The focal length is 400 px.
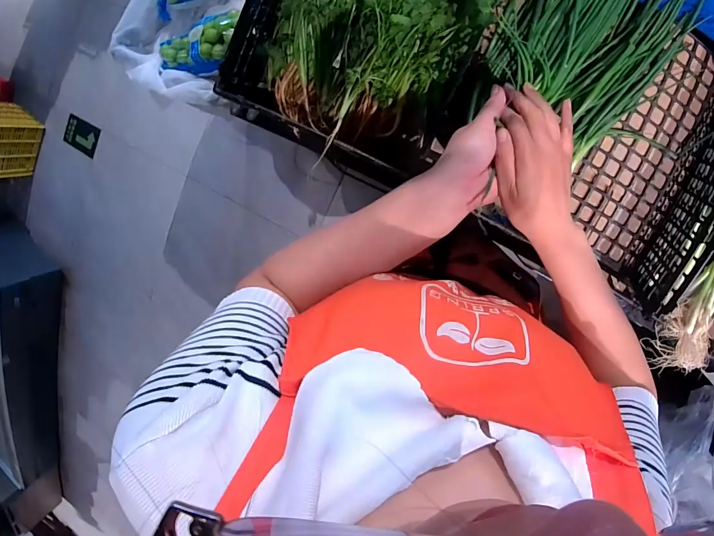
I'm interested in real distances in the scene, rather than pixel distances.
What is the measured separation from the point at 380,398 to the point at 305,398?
0.037 m

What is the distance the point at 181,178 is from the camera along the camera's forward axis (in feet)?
4.972

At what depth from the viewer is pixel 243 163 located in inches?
56.54

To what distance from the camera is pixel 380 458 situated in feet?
0.569

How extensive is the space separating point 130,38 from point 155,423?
3.035 ft

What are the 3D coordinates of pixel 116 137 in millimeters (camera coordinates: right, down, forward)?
(-1145, -601, 1539)

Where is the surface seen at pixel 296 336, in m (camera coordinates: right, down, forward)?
(-0.039, 0.045, 0.255)

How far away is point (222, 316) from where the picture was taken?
0.293m

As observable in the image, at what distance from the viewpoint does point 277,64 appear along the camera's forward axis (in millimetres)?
465

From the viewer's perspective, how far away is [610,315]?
0.330m

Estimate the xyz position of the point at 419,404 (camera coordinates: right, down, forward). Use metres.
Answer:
(0.032, 0.070, 0.191)

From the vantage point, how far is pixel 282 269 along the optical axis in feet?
1.189

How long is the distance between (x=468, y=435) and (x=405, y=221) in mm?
194

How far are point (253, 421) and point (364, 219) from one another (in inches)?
7.81

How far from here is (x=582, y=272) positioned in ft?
1.086

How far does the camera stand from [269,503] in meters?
0.155

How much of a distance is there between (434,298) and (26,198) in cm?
244.8
